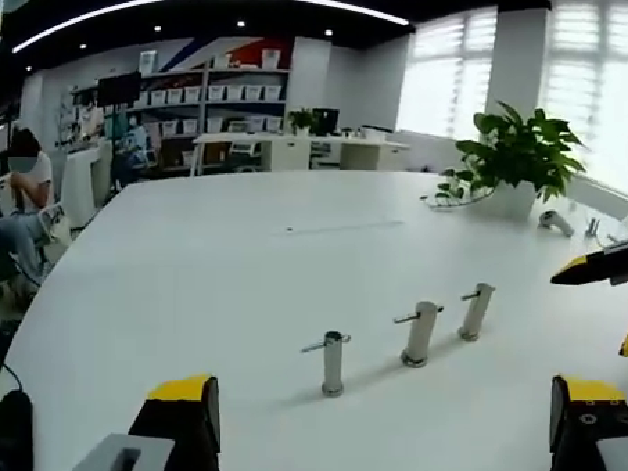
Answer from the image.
Looking at this photo, what's the depth of the surface at (255, 183) (inches)?
Answer: 36.4
Depth of the surface at (576, 101) from the viewer (inches)?
Answer: 60.4
Is the surface at (182, 286) nearer the camera than the surface at (535, 470), or is it the reverse?
Answer: surface at (535, 470)
Now determine: the surface at (503, 395) or the surface at (509, 164), which is farther from the camera?
Answer: surface at (509, 164)
How far away does the surface at (142, 169) sit from the point where this was shot (inches)?
Answer: 146.0
How far would I have to move to get from the surface at (509, 164) to the surface at (535, 470) in a straight line (inches)?
Answer: 30.6
